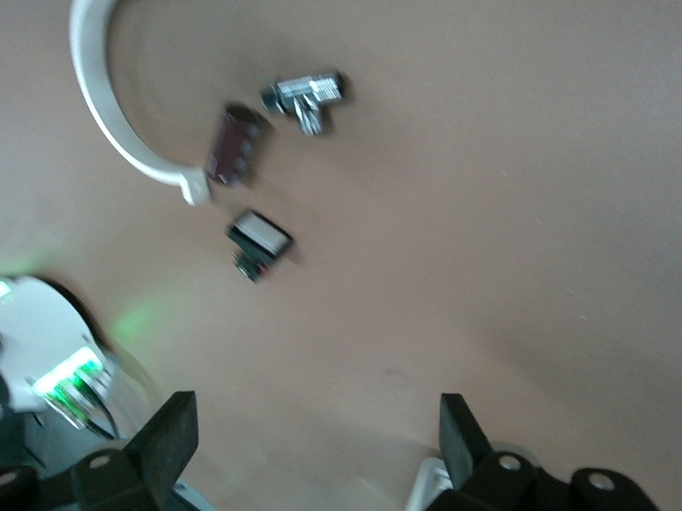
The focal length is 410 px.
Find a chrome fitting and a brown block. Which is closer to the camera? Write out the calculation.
Chrome fitting: pixel (304, 95), depth ~ 28.4 cm
Brown block: pixel (236, 144), depth ~ 32.2 cm
Comparison: 28.4 < 32.2
Closer: chrome fitting
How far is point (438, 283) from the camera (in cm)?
33.9
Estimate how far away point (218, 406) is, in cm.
54.5
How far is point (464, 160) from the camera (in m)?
0.286
